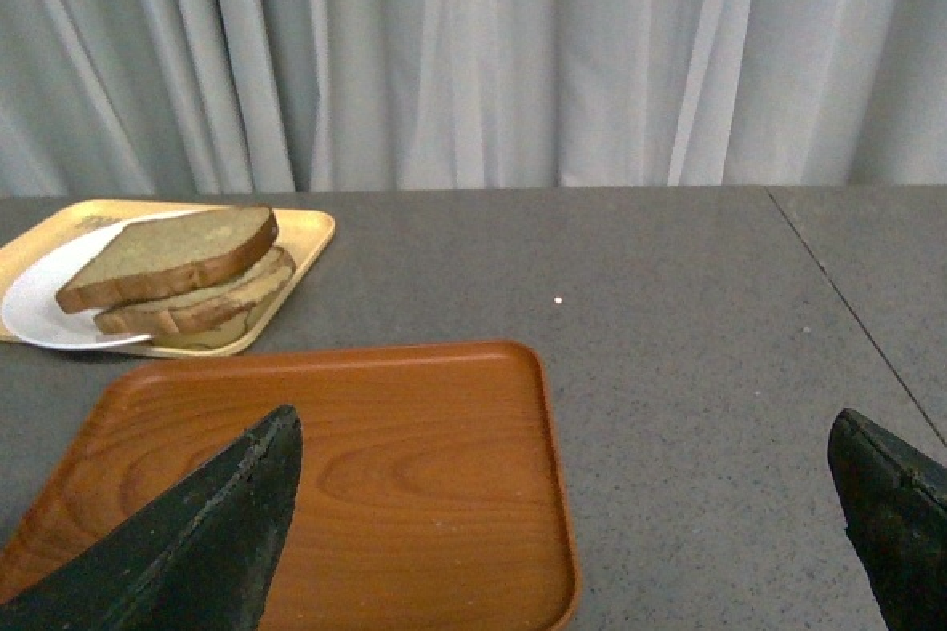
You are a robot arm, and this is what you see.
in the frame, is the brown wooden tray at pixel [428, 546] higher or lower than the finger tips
In the frame, the brown wooden tray at pixel [428, 546] appears lower than the finger tips.
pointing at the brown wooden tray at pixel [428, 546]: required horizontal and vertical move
Adjust 54 millimeters left and 226 millimeters down.
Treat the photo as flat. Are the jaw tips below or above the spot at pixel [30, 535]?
In the photo, the jaw tips are above the spot at pixel [30, 535].
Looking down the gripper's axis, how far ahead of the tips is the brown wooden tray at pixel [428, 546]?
About 150 millimeters, forward only.
